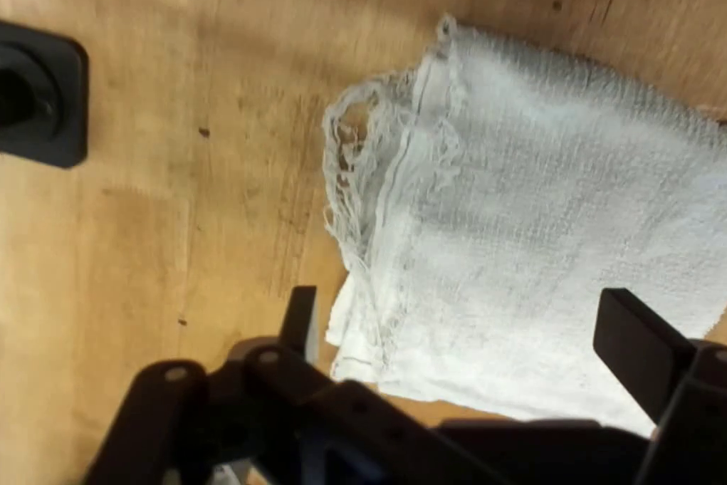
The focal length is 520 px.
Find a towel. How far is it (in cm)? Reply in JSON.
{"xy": [533, 186], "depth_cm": 28.2}
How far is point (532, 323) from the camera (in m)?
0.315
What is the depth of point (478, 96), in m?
0.262
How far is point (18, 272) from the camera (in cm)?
35.8
